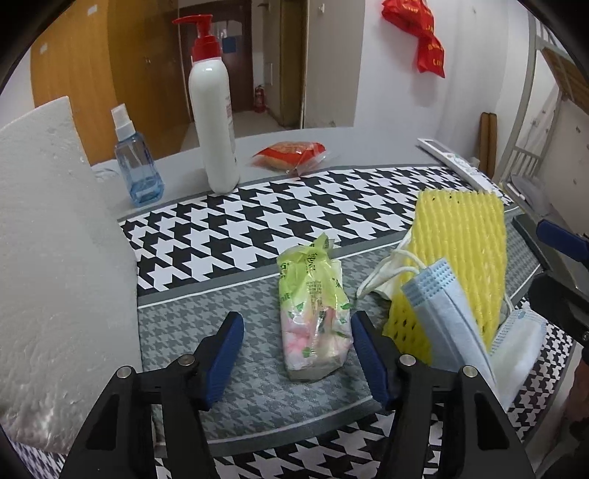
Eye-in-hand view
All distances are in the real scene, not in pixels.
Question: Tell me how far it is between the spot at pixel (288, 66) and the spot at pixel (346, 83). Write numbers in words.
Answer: One hundred thirty-nine centimetres

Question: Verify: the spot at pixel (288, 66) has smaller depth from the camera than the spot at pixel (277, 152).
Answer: No

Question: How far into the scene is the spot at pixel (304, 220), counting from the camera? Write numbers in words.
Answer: Twenty-one centimetres

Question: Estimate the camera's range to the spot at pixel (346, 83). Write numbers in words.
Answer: One hundred one centimetres

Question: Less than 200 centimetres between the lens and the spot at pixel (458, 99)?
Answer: Yes

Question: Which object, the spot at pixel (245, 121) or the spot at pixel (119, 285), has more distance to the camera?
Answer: The spot at pixel (245, 121)

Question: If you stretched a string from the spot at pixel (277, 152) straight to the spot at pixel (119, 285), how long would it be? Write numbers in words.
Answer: Twenty-two centimetres

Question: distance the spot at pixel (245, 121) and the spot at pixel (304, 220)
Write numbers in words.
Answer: Three hundred eight centimetres

